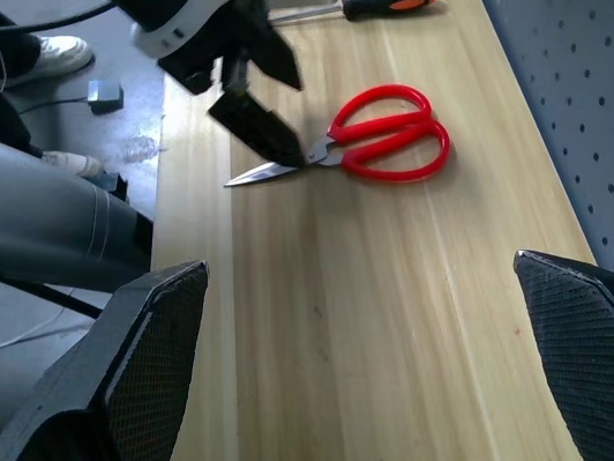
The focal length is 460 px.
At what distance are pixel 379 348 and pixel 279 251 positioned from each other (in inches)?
3.49

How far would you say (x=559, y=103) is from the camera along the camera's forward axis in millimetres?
324

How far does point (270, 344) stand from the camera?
26.8 cm

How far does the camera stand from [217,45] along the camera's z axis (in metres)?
0.265

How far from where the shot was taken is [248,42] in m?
0.273

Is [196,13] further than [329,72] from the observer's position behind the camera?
No

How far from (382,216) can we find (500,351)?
4.41 inches

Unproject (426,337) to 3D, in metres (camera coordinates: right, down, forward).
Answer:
(0.071, 0.064, 0.266)

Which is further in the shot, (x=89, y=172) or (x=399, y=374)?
(x=89, y=172)

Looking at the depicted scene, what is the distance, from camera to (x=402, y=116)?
0.342 m

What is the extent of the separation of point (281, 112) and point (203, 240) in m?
0.122

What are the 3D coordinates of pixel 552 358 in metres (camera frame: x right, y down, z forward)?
(0.048, 0.025, 0.086)

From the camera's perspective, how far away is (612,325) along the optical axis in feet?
0.226

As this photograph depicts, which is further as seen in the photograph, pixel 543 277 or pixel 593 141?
pixel 593 141

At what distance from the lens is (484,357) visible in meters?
0.258

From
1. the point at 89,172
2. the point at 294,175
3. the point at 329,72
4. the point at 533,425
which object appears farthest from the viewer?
the point at 89,172

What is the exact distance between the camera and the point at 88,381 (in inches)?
2.39

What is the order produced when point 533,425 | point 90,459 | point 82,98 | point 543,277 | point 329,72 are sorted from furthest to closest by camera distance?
point 82,98, point 329,72, point 533,425, point 543,277, point 90,459

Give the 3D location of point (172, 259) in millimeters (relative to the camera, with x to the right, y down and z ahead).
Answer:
(-88, 19, 301)

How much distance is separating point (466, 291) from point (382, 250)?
0.192 feet

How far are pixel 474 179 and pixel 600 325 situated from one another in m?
0.263

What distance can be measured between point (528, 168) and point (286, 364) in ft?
0.717

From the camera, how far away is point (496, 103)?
0.352 metres
